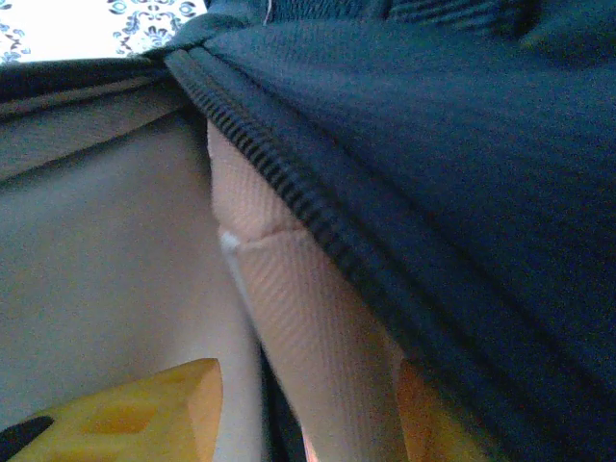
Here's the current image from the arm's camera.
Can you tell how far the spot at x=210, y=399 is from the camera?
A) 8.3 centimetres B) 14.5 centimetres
A)
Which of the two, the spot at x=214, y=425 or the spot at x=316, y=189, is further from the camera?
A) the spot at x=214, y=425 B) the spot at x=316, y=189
A)
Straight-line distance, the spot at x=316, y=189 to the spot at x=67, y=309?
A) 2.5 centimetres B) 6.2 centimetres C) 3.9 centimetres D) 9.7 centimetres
B)
